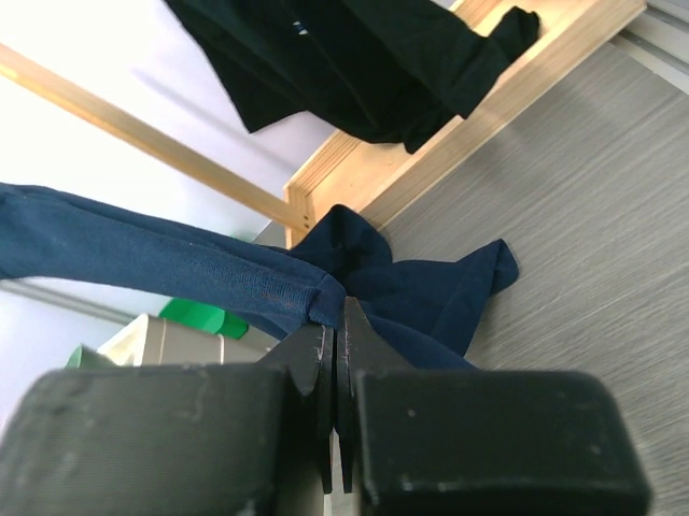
Estimate the distance from the camera to point <466, 167>. Tell me briefly. -> Close to 22.0 inches.
Estimate the distance from the camera to point <323, 134>. Tell me briefly. -> Close to 32.8 inches.
Estimate the distance from the camera to point <227, 498>. Tell me briefly. -> Close to 1.1 inches.
Estimate the distance from the camera to point <479, 99>. Tell me briefly. -> Close to 14.1 inches.
Estimate the distance from the camera to point <420, 232>. Tell me briefly. -> Close to 22.6 inches.
Estimate the distance from the camera to point <508, 256>. Tell me briefly. -> Close to 17.5 inches.
Please report the distance between the lens and point <159, 133>. Tell me briefly. -> Depth: 24.9 inches.
